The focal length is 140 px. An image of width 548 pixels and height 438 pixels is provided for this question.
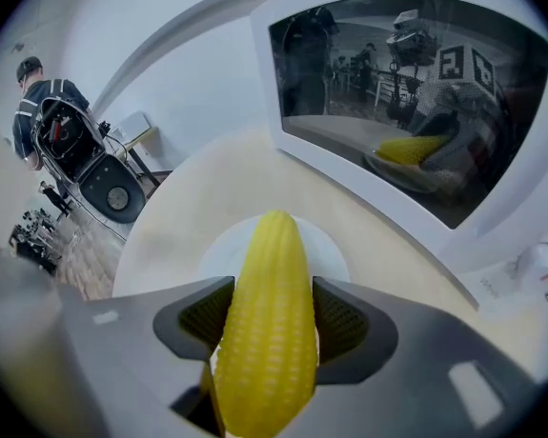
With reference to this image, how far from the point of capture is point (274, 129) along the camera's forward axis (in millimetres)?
245

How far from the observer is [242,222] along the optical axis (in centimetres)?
18.2

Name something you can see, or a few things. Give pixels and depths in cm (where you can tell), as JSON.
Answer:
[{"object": "plate", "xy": [331, 249], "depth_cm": 14.5}, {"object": "person", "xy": [41, 89]}, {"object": "corn cob", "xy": [270, 305], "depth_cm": 9.0}]

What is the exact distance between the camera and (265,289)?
98 mm

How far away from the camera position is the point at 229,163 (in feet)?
0.967

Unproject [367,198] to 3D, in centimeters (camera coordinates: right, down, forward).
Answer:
(11.7, -2.4, 16.0)

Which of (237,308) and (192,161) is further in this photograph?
(192,161)

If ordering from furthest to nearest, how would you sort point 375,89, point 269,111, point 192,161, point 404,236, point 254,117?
point 254,117 > point 192,161 > point 269,111 > point 404,236 > point 375,89

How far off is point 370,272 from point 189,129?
1.699m

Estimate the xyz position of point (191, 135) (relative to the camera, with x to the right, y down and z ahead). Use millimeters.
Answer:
(-862, -851, 1225)

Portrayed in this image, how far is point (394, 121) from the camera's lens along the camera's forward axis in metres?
0.087

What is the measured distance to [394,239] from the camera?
144 mm

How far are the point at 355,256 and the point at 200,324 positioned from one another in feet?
0.499

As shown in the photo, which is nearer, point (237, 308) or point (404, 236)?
point (237, 308)

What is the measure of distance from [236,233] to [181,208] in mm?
141

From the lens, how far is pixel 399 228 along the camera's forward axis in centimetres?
14.9

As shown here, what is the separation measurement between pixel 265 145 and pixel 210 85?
1.086 m

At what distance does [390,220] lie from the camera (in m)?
0.159
